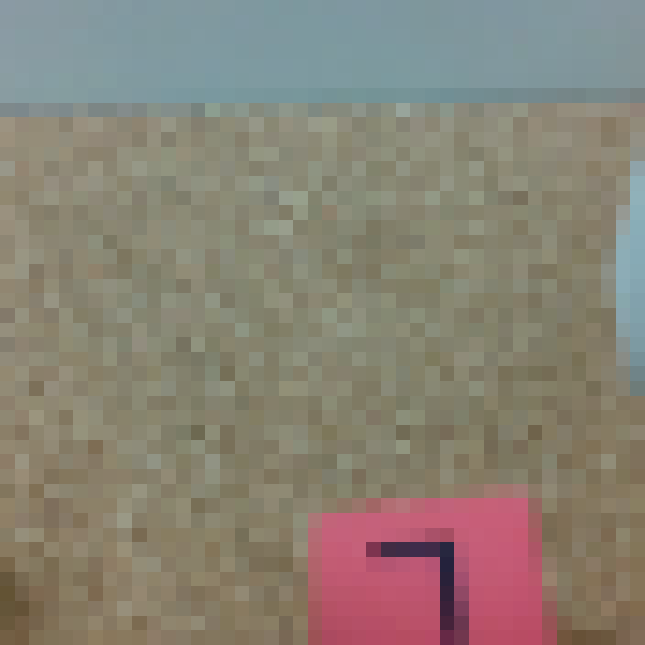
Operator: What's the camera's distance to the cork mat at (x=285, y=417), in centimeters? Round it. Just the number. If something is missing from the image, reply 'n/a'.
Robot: 30
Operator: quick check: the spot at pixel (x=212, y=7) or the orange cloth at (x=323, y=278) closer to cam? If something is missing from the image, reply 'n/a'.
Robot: n/a
